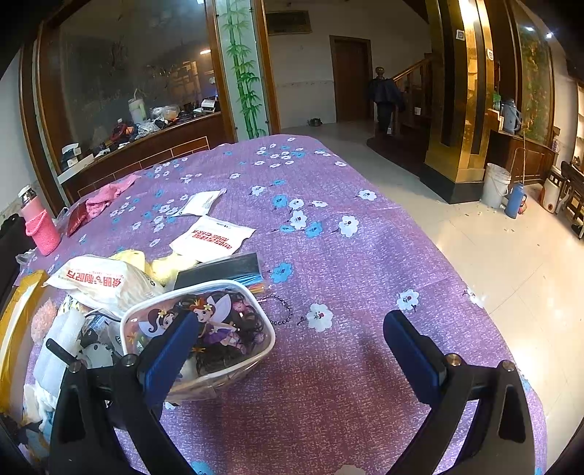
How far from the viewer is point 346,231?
23.8 cm

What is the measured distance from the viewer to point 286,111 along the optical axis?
3.71 metres

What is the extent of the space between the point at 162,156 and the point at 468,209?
228.0 cm

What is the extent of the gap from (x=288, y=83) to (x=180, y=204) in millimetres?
4246

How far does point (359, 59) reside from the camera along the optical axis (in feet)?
10.41

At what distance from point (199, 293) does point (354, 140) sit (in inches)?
137.69

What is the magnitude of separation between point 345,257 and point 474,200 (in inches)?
86.59

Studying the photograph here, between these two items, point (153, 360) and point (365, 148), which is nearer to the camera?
point (153, 360)

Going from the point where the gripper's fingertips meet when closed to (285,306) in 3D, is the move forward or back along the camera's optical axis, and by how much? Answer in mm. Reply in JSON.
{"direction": "forward", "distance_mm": 51}

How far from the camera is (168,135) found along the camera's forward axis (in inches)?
36.70

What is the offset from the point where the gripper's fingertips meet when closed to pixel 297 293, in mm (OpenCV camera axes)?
(4, 4, 58)

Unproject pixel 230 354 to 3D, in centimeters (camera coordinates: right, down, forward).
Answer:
(-3.7, 6.7, 12.3)

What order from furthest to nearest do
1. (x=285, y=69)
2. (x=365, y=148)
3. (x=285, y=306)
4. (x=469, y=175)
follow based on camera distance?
(x=285, y=69) → (x=365, y=148) → (x=469, y=175) → (x=285, y=306)

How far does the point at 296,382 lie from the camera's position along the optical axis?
0.13 metres

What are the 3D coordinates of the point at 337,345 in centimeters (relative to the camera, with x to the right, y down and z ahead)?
(3.3, 7.1, 14.7)

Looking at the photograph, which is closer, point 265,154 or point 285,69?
point 265,154

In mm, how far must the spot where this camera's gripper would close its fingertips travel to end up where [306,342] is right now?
42

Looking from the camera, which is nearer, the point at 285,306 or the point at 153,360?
the point at 153,360

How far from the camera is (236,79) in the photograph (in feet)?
3.22

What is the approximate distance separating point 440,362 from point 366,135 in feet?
12.80

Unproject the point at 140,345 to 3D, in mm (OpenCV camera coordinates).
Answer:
(-93, 61, 106)

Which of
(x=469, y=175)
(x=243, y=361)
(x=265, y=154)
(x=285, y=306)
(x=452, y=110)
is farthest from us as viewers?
(x=469, y=175)

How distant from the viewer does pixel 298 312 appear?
0.569 feet

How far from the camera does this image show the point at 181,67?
0.85 meters

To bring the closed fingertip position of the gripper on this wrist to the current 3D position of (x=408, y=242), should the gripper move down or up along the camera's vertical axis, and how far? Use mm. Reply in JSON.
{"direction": "up", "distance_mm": 40}

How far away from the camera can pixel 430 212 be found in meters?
1.50

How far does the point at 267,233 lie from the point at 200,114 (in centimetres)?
107.6
